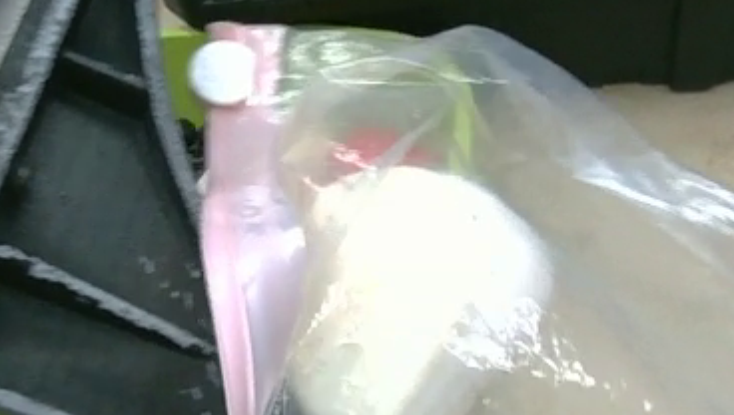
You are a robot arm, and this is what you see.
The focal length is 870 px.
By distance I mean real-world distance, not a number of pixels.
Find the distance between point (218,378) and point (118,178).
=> 0.040 meters
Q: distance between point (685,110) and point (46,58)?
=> 0.405 meters
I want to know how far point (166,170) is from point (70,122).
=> 0.019 meters
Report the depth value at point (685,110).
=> 0.480 meters
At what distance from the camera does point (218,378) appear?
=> 0.152 meters
